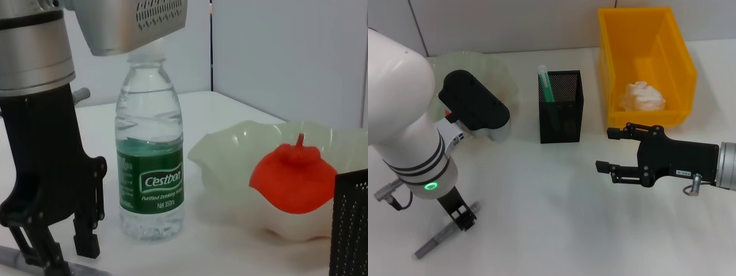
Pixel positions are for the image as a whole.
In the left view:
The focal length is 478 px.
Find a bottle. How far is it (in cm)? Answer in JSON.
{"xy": [148, 159], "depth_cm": 40.2}
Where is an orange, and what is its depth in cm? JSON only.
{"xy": [295, 179], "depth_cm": 42.8}
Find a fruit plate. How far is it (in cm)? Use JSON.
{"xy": [229, 150], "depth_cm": 53.5}
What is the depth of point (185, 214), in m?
0.471
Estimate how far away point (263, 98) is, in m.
0.807
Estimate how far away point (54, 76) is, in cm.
30.9
